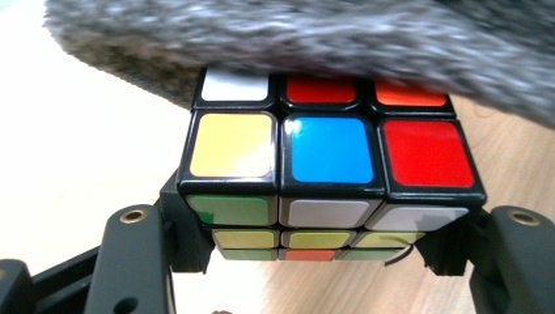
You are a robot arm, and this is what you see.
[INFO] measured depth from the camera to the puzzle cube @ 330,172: 6.3 cm
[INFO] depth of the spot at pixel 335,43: 7.6 cm
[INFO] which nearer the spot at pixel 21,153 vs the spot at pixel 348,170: The spot at pixel 348,170
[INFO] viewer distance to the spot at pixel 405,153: 6.5 cm
